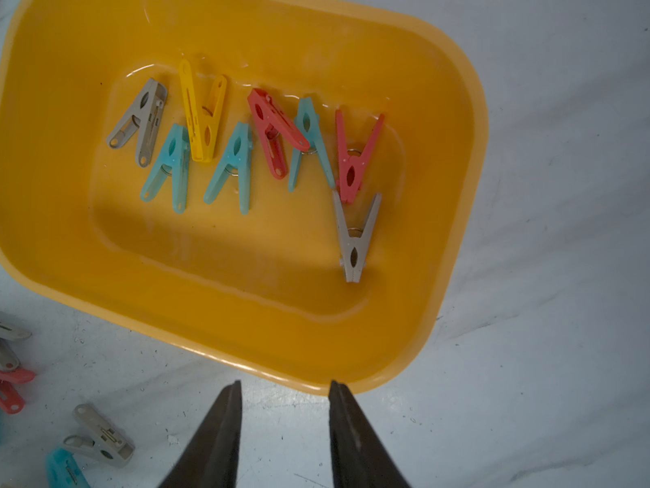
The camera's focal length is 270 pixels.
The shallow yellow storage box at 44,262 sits 180 millimetres from the gripper's fingertips.
